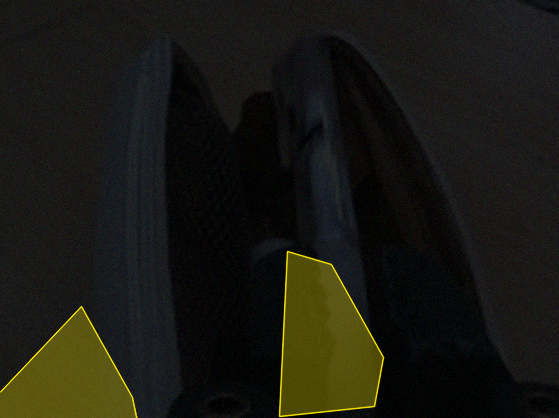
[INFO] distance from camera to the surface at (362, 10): 45 centimeters
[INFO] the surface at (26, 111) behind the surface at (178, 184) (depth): 15 centimeters
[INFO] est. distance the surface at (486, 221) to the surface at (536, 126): 8 centimeters
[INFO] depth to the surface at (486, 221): 32 centimeters
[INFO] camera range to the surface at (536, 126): 36 centimeters
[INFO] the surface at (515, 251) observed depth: 30 centimeters
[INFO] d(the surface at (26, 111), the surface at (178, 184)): 19 centimeters
